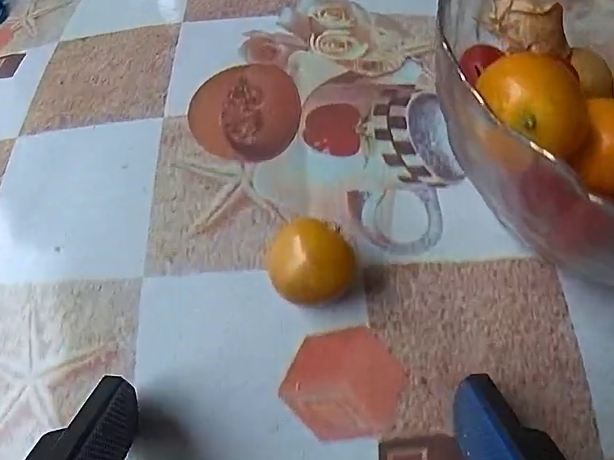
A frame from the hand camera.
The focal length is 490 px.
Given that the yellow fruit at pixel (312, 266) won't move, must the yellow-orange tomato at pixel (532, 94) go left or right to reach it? left
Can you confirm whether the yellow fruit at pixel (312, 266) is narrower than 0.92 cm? no
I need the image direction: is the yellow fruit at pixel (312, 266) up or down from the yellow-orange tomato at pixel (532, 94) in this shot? down
